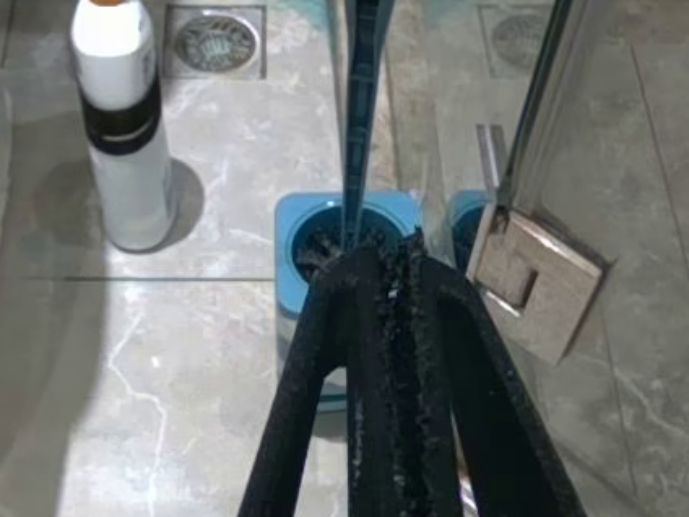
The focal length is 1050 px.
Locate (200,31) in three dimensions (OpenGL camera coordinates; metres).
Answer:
(-0.133, 0.203, -0.950)

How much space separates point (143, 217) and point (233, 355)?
0.413 ft

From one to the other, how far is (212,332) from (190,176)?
14.9cm

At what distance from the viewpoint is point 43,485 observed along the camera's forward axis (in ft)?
2.36

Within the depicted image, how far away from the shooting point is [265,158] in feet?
2.89

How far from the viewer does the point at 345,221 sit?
637 millimetres

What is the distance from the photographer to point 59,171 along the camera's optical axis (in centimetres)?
86.1

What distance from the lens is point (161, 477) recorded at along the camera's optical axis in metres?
0.72

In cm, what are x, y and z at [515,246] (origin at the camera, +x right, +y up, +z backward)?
(7.9, 0.5, -49.7)

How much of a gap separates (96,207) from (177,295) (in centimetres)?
10.8

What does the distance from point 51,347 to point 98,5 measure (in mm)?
260

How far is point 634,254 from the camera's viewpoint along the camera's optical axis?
0.46 metres

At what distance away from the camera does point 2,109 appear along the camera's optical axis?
0.87 m

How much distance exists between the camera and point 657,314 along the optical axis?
47.7cm

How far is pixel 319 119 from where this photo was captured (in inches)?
35.76

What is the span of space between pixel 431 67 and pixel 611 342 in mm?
411

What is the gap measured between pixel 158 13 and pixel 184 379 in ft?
1.21

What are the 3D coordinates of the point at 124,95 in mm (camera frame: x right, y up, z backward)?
(-148, 108, -695)
